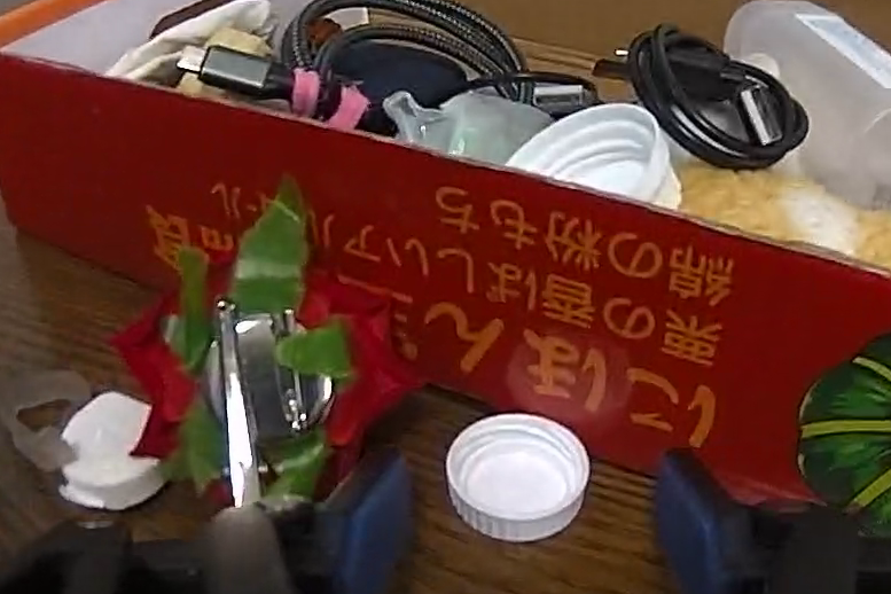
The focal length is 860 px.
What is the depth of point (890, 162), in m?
0.223
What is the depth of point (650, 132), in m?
0.170
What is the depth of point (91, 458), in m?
0.164
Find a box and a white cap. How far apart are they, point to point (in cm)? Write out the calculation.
Box: at (649, 329), depth ≈ 16.0 cm
White cap: at (516, 475), depth ≈ 17.5 cm
Offset across the image ≈ 4.1 cm
Depth offset = 17.5 − 16.0 = 1.5 cm
Distance = √(offset across the image² + depth offset²) = √(4.1² + 1.5²) = 4.4 cm
